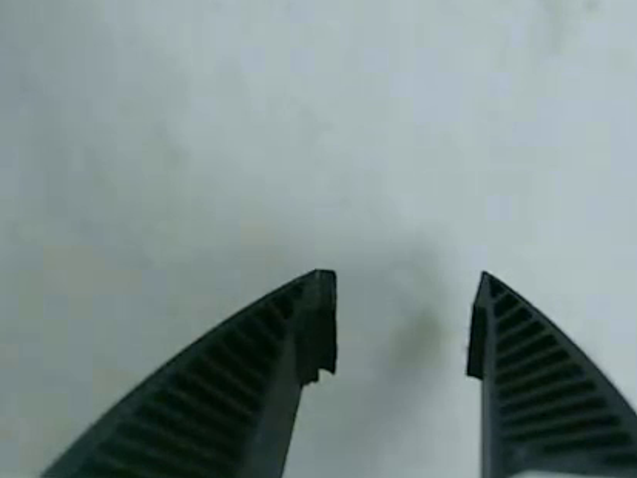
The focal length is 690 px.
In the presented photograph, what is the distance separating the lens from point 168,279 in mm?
142

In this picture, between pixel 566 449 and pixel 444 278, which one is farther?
pixel 444 278

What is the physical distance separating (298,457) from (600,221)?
75 mm

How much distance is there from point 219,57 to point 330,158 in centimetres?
3.1

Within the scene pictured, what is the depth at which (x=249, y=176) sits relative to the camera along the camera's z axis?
0.141 meters

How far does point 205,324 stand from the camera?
142mm

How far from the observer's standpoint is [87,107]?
145mm

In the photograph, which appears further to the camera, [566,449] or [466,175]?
[466,175]

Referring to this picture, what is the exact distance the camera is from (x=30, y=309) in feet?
0.481

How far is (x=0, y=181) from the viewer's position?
0.479 ft

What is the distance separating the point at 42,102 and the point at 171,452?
85 mm

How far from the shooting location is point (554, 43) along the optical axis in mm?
135

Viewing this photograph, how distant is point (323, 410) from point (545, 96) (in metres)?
0.077

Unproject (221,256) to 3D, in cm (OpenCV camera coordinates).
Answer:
(-1.9, 0.3, 14.1)

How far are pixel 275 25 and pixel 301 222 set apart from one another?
0.041m

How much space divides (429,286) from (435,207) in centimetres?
1.6

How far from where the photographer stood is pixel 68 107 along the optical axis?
5.71 inches

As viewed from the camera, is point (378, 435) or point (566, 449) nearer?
point (566, 449)

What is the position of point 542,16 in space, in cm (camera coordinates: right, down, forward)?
(4.5, -4.5, 13.6)

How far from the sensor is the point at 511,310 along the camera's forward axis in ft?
0.374

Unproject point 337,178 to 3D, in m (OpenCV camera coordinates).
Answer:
(0.004, -0.012, 0.139)
